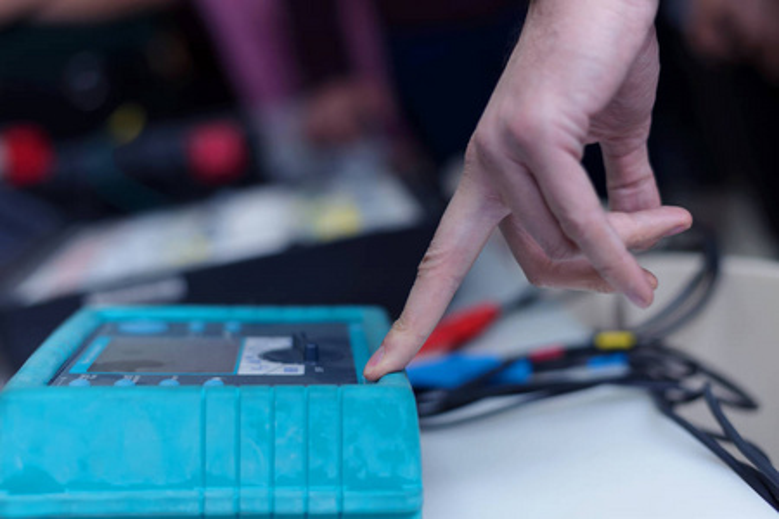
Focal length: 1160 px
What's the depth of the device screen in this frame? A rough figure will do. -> About 0.51 metres
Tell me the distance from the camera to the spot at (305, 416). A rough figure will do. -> About 0.46 metres
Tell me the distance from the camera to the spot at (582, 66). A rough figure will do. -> About 0.45 metres
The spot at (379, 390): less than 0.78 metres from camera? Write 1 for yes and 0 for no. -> 1
